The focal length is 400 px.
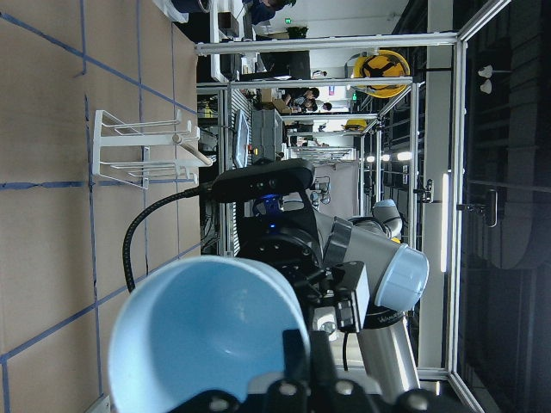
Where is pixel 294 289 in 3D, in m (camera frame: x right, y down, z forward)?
(0.010, 0.052, 0.247)

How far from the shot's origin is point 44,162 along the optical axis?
63.8 centimetres

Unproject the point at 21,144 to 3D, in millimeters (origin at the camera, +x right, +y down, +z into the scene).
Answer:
(-382, -91, 588)

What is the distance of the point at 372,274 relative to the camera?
43.0 cm

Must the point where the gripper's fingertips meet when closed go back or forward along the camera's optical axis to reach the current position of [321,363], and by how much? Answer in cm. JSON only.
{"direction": "back", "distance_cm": 3.0}

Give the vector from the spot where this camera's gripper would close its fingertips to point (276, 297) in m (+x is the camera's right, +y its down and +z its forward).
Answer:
(-0.013, -0.012, 0.044)

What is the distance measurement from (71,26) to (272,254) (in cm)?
64.8

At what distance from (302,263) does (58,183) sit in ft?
1.792

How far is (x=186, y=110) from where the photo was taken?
1326 mm

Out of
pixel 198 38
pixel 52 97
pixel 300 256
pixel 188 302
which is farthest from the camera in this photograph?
pixel 198 38

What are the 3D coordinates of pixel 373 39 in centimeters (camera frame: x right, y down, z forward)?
(31.9, -56.7, 135.0)

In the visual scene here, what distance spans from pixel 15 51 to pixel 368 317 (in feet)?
2.044

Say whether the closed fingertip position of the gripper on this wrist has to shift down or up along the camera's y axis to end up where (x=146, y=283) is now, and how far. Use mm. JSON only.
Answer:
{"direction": "up", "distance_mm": 26}

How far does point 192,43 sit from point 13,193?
989mm

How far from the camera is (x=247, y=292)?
21.0 cm

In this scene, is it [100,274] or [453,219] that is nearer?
[100,274]

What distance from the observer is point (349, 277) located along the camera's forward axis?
0.257m

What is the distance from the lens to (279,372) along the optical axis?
5.74 inches

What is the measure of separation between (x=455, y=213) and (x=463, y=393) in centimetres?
60.3

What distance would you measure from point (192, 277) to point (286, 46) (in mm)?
1353

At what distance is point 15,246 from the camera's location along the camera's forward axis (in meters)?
0.575

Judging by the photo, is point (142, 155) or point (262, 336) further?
point (142, 155)

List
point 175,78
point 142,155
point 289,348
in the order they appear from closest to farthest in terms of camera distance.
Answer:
point 289,348 < point 142,155 < point 175,78

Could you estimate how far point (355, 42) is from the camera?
4.481 ft

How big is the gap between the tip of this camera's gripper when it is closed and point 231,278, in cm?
6.2

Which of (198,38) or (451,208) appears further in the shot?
(198,38)

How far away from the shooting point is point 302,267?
0.963 ft
